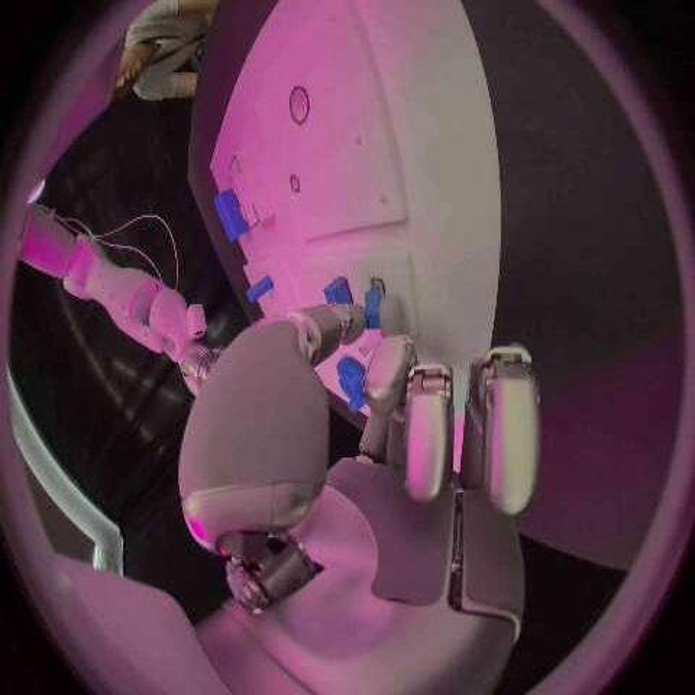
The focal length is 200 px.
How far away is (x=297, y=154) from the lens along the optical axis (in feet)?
0.38

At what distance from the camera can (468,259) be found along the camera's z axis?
9.1 centimetres

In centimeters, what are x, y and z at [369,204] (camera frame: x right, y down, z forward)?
(1.2, -6.9, 10.6)

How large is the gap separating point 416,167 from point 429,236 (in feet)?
0.10

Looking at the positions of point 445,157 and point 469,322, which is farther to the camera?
point 469,322

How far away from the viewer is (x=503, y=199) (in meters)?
0.06

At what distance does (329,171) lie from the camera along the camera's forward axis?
11.0cm

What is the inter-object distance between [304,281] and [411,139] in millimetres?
161

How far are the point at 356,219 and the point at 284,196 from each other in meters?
0.09

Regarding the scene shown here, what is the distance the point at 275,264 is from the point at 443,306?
8.23 inches

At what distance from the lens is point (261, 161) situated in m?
0.14

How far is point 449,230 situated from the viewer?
9.0 centimetres

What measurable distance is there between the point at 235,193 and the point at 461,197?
0.925 ft

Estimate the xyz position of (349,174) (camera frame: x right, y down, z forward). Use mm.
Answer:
(-1, -85, 102)

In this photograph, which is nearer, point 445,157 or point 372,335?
point 445,157

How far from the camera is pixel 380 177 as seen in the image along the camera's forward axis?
9.2 cm

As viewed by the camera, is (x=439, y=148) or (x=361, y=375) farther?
(x=361, y=375)

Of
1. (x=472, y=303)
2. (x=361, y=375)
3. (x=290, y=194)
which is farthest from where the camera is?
(x=361, y=375)

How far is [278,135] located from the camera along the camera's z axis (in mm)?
115

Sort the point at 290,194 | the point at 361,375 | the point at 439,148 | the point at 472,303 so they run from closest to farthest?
the point at 439,148, the point at 472,303, the point at 290,194, the point at 361,375

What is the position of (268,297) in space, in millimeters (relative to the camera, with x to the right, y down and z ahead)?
(-135, -66, 301)

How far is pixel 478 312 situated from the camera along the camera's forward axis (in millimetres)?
100

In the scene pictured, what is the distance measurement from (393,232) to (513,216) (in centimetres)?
7.0
